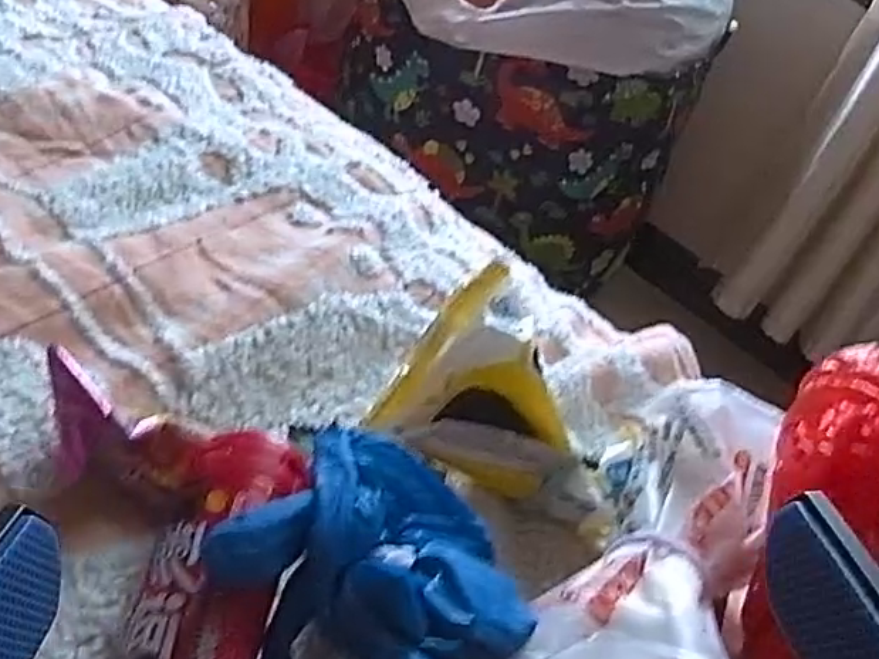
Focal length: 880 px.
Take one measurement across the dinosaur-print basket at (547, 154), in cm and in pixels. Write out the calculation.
Actual span ≈ 50.5 cm
Edges: (340, 74), (661, 175)
Apparent span = √((661 - 340)² + (175 - 74)²) = 337 px
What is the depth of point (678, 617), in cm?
19.1
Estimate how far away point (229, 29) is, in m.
1.413
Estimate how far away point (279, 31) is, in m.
1.615
